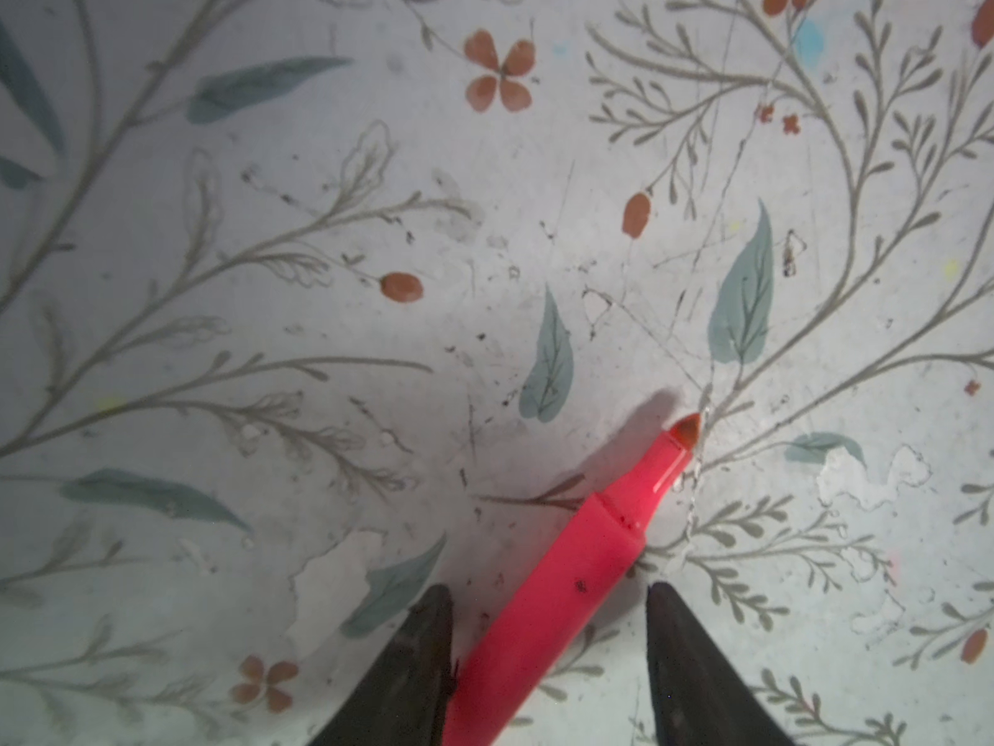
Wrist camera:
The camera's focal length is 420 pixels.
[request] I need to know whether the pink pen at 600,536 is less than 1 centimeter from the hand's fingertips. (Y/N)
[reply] N
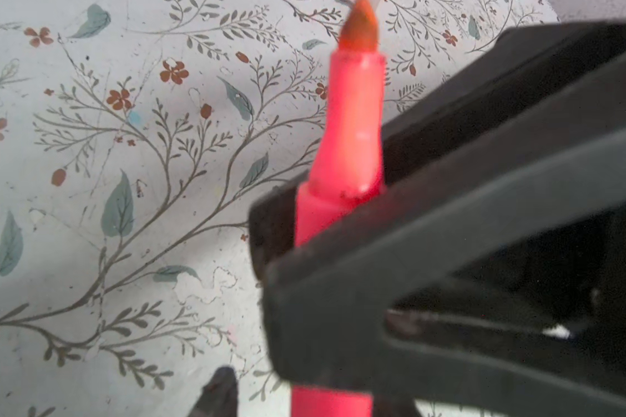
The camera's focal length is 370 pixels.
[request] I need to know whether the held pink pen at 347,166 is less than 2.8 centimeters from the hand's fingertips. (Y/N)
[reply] N
